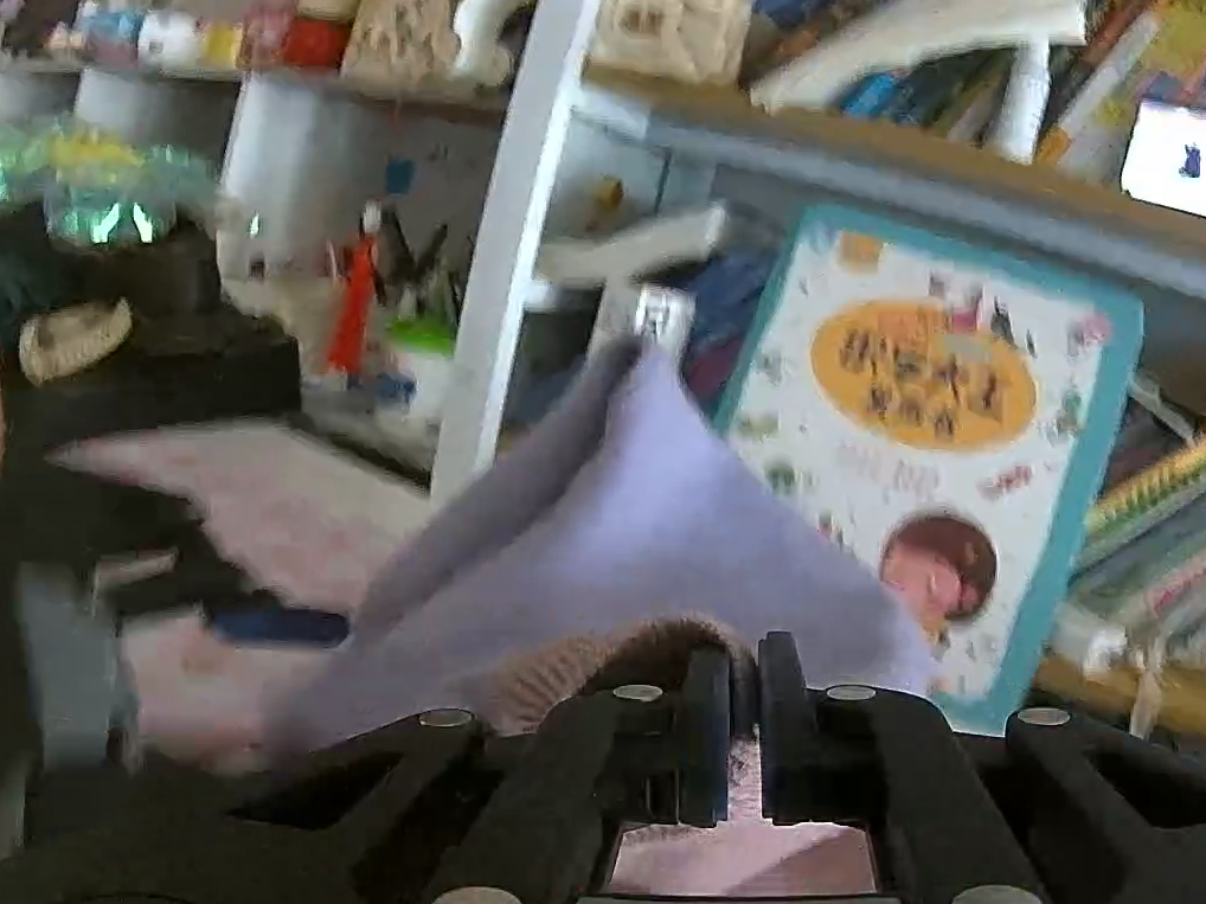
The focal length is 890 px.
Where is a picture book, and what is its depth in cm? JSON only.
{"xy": [925, 392], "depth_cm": 54.1}
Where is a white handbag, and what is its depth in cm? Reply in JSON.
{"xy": [675, 18], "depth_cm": 55.2}
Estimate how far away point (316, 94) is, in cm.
82.9
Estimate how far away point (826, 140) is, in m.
0.55
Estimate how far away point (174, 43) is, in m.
0.79
